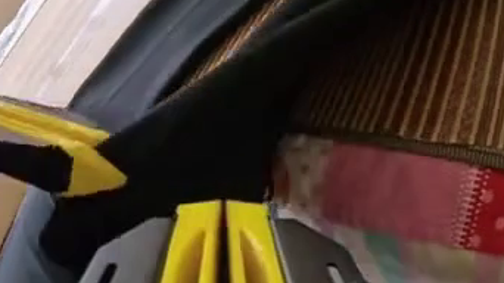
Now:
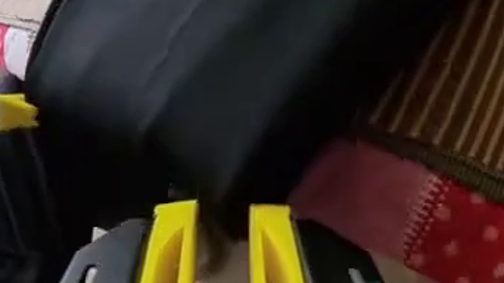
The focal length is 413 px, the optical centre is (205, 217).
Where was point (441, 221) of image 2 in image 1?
[487, 204]
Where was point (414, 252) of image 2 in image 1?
[472, 235]
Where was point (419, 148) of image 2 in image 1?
[455, 151]
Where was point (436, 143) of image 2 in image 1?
[468, 145]
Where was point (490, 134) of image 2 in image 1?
out of view
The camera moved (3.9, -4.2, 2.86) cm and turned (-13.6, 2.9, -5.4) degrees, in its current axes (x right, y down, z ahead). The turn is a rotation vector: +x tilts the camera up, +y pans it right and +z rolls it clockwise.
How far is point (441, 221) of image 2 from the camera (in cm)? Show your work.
Match in image 1: (487, 204)
Lens distortion: too large to triangulate
Depth by eye: about 17.1 cm
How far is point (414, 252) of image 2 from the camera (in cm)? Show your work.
Match in image 1: (472, 235)
Lens distortion: too large to triangulate
Depth by eye: about 17.9 cm
